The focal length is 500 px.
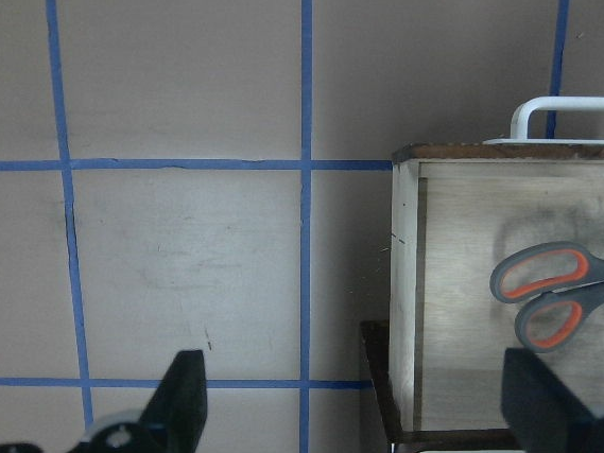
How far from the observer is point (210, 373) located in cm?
53.0

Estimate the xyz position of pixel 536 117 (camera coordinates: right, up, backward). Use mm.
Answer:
(227, 106, -474)

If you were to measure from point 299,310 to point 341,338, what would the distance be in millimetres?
53

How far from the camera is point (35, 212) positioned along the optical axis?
19.92 inches

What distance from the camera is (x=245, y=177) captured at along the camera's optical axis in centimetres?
49.3

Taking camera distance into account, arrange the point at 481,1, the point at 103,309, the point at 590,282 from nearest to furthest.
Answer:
1. the point at 590,282
2. the point at 481,1
3. the point at 103,309

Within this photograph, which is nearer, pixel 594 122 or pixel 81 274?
pixel 594 122

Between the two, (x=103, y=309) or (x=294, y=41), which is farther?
(x=103, y=309)

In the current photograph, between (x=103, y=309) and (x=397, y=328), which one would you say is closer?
(x=397, y=328)

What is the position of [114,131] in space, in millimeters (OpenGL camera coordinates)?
(-182, 93, -489)

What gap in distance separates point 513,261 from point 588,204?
73mm

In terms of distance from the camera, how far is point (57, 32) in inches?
18.68

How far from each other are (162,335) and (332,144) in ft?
0.87

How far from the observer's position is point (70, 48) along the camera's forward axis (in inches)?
18.77

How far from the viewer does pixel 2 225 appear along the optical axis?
509mm

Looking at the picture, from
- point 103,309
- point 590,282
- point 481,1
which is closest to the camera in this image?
point 590,282

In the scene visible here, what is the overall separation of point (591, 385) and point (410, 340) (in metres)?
0.16

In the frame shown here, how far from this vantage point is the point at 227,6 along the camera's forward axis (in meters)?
0.47

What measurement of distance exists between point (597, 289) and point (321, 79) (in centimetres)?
29.6

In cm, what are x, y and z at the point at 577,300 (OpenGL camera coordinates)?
(20.7, -5.6, -36.4)

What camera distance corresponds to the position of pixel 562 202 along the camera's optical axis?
14.73 inches

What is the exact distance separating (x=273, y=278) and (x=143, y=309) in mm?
139

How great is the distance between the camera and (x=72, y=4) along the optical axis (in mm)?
470
